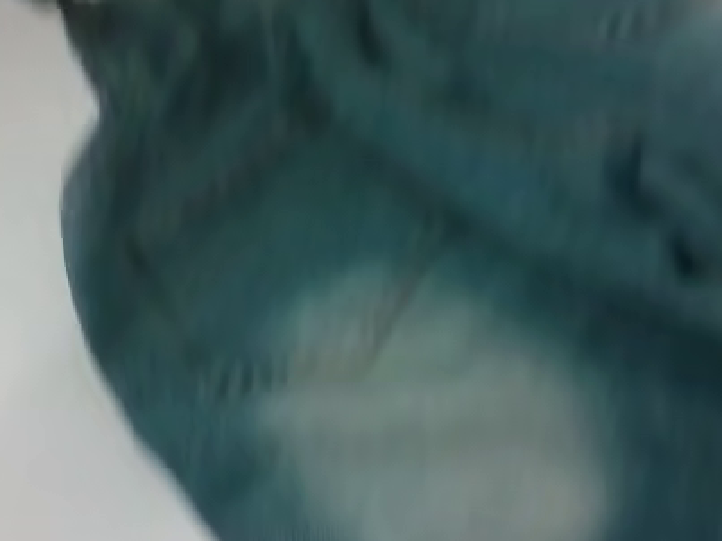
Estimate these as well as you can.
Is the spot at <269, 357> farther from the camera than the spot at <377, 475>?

Yep.

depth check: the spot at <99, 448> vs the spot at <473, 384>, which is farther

The spot at <99, 448>.

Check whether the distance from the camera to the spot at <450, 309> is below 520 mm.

Yep.

